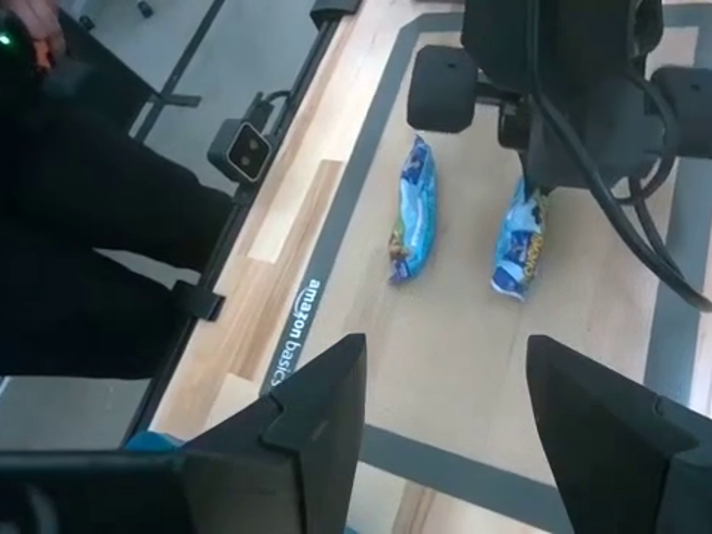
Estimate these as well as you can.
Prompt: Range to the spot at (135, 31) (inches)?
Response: 92.0 inches from the camera.

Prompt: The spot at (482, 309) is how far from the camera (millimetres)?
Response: 349 millimetres or so.

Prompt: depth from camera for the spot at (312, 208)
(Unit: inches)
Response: I'd say 17.7 inches.

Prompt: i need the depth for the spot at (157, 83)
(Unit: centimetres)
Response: 209.7 centimetres from the camera.

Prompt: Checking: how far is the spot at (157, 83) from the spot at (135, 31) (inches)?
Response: ~17.7 inches

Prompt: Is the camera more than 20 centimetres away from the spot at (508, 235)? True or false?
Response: True.

